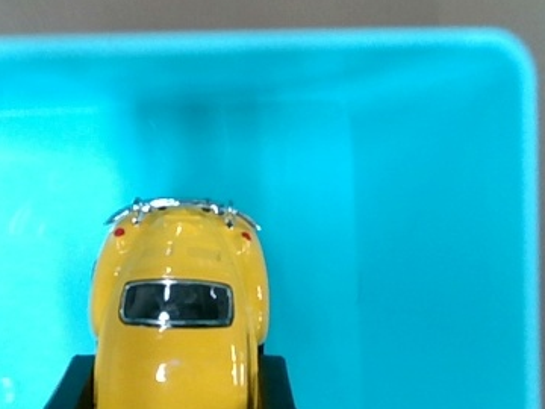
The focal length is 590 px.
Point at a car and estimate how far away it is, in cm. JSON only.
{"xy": [176, 373], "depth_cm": 13.1}
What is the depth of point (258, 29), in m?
0.243
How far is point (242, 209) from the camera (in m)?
0.237
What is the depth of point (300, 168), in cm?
24.3
